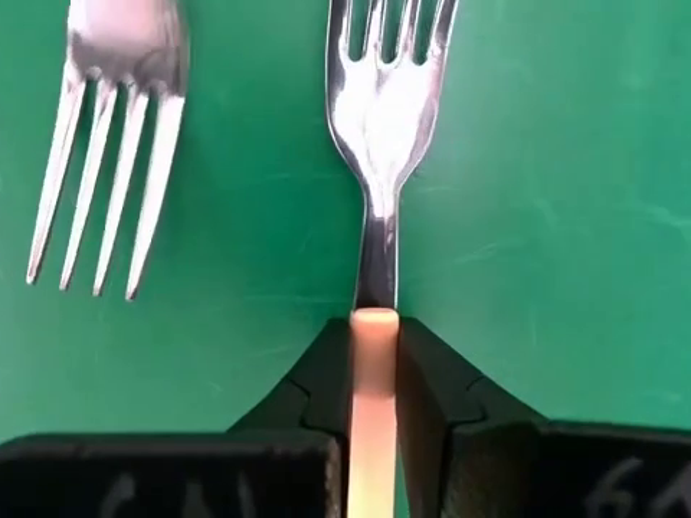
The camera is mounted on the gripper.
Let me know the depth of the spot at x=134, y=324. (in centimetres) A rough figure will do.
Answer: 11 centimetres or so.
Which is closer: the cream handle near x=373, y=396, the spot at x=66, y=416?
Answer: The cream handle near x=373, y=396 is nearer.
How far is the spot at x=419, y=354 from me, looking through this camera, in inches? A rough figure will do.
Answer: Looks like 3 inches.
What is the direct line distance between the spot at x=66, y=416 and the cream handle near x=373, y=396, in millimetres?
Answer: I get 84 millimetres.
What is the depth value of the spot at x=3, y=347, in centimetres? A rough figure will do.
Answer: About 11 centimetres.
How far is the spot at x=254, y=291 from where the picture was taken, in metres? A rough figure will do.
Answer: The spot at x=254, y=291 sits about 0.11 metres away.
